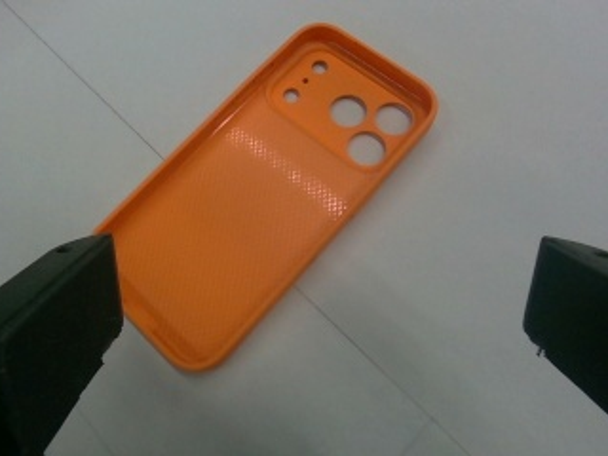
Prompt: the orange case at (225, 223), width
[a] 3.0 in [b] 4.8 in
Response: a

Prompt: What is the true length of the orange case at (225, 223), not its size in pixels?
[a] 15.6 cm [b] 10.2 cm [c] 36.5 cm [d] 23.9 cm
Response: a

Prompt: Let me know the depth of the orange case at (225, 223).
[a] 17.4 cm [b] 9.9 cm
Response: a

